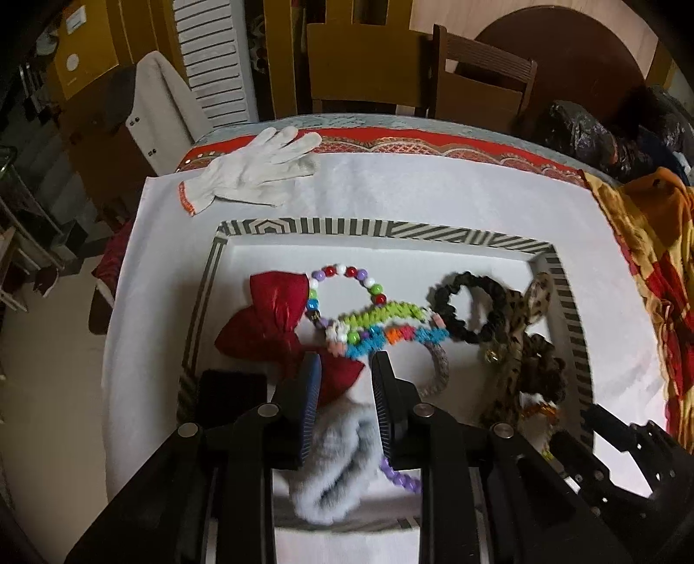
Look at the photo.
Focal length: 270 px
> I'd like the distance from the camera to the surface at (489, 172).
roughly 32.1 cm
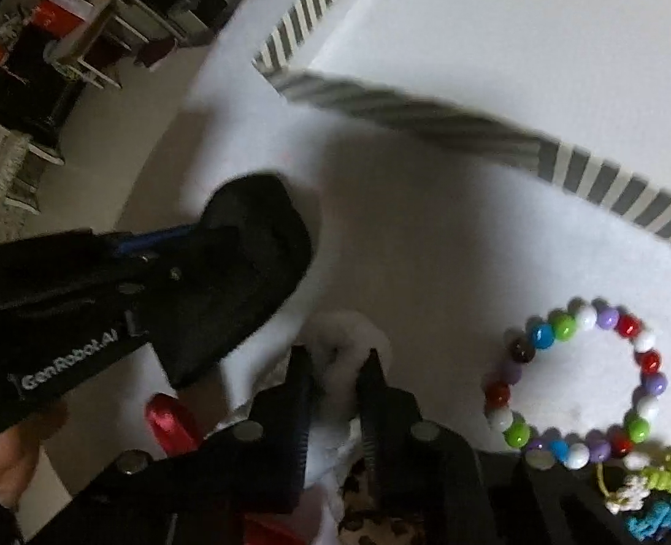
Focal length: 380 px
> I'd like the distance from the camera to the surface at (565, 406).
roughly 11.3 cm
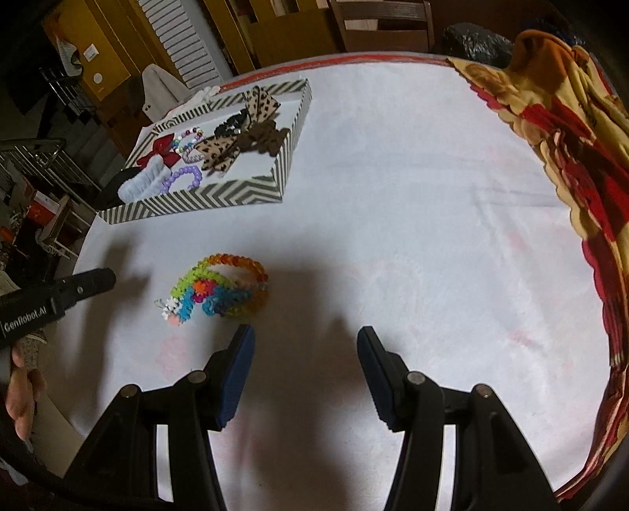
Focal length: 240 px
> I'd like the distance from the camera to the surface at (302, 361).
roughly 15.7 cm
